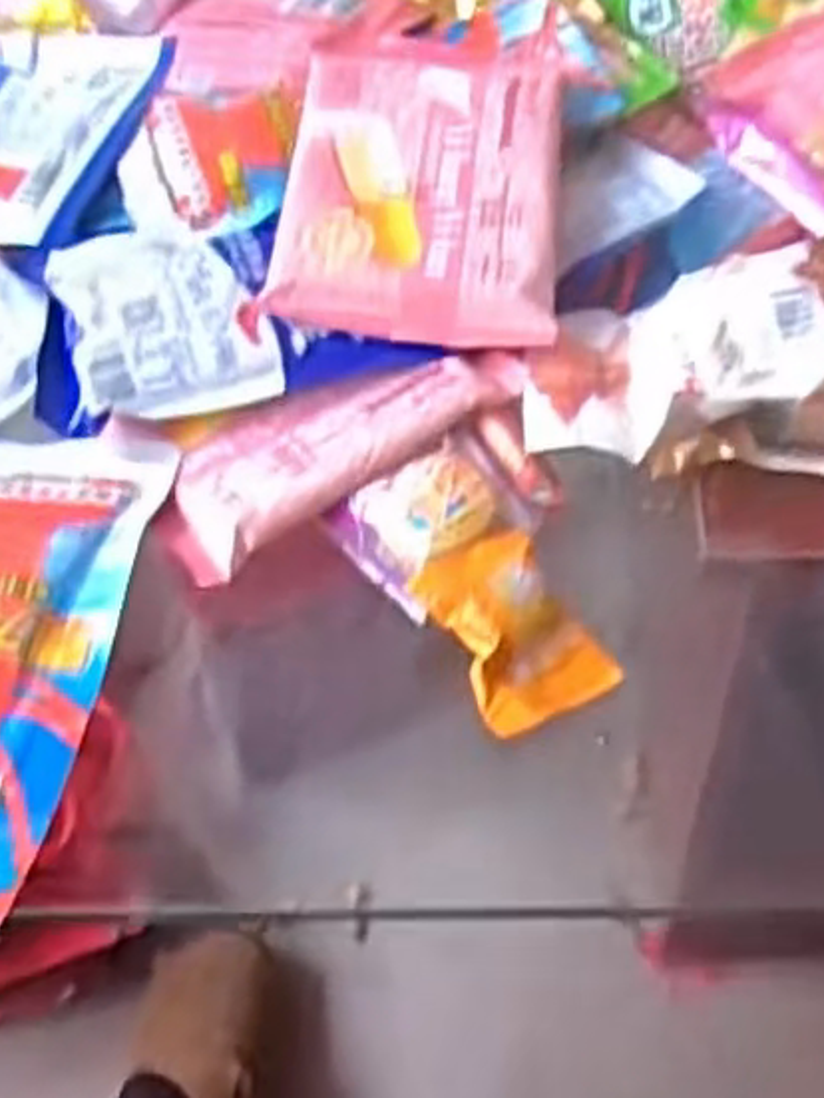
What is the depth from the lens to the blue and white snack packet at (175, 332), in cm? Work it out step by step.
Edge pixels: (40, 353), (282, 353)
Actual size parallel to the image plane ≈ 8.8 cm
Apparent size = 282 - 40 = 242 px
Focal length ≈ 1300 px
Depth = focal length × actual size / apparent size = 1300 × 8.8 / 242 = 47.3 cm
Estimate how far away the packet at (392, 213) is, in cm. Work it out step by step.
Edge pixels: (412, 39), (412, 344)
Actual size parallel to the image plane ≈ 11.6 cm
Apparent size = 344 - 39 = 305 px
Depth = focal length × actual size / apparent size = 1300 × 11.6 / 305 = 49.4 cm
